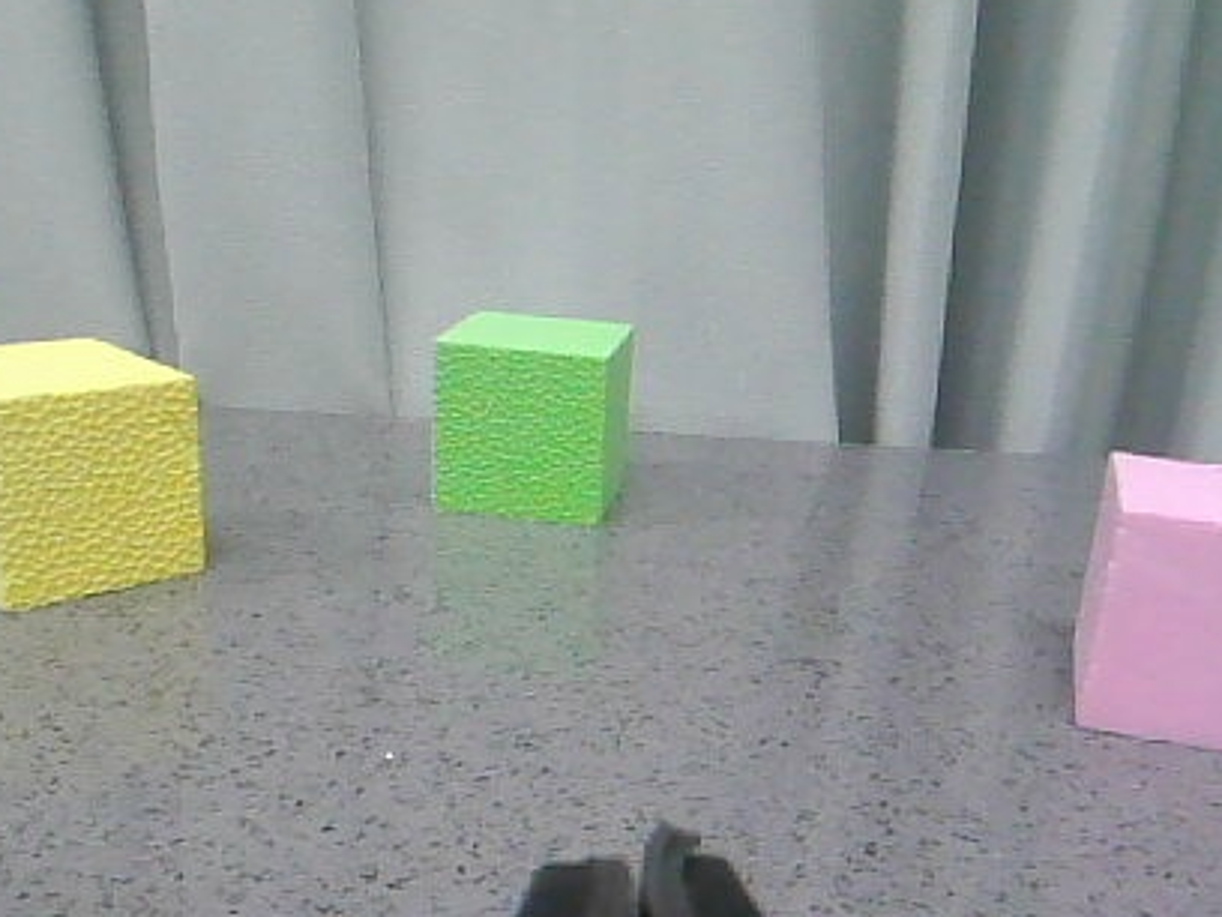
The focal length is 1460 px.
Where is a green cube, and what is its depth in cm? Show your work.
Position in the image: (531, 388)
Opposite edges: (526, 517), (537, 319)
Size in pixels = sqrt((537 - 526)^2 + (517 - 319)^2) = 198 px
Physical size ≈ 7.1 cm
Distance from the camera = focal length * physical size / size in pixels = 1460 * 7.1 / 198 = 52.4 cm
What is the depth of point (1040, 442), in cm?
66.1
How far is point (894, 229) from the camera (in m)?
0.627
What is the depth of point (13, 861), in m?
0.292
